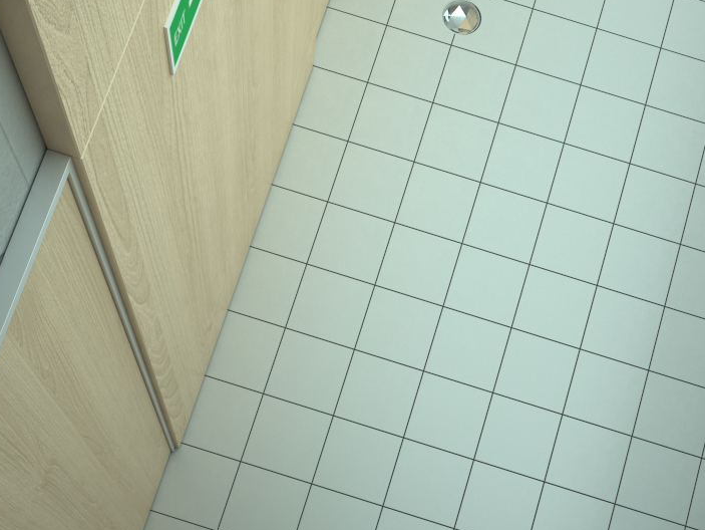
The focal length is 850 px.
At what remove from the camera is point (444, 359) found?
3912mm

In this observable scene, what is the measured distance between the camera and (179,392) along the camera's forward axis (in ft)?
10.8

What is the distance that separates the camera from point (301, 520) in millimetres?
3504

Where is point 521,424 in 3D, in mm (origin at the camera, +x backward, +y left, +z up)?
(-3806, -755, -681)

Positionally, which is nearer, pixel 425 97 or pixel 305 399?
pixel 305 399

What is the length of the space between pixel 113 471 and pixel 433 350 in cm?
169

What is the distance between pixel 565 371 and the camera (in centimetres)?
394

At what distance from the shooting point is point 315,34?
14.3 feet

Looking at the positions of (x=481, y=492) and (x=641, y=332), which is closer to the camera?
(x=481, y=492)

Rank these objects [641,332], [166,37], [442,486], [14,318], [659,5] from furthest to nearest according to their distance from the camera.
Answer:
1. [659,5]
2. [641,332]
3. [442,486]
4. [166,37]
5. [14,318]

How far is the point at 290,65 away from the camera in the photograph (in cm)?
390

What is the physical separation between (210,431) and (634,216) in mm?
2218

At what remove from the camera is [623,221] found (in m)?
4.32

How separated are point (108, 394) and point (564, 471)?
84.1 inches

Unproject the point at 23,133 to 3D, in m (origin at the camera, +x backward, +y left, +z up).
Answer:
(-1.70, 0.61, 0.23)

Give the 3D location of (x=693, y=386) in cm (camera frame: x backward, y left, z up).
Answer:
(-397, -154, -54)

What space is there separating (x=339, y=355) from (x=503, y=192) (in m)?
1.12

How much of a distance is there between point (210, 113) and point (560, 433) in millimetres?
2052

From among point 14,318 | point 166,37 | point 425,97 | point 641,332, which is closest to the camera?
point 14,318

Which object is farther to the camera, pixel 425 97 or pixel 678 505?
pixel 425 97

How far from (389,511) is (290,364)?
31.0 inches

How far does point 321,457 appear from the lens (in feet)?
12.0

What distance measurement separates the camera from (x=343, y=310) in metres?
3.97
